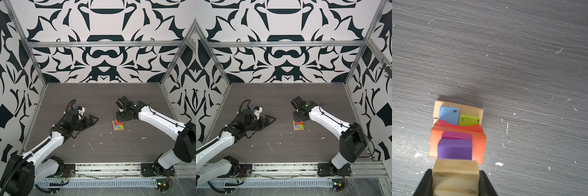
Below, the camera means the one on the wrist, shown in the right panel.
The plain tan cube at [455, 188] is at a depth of 8.0 cm.
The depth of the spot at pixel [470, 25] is 20.4 cm.
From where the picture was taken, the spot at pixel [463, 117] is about 18.1 cm away.
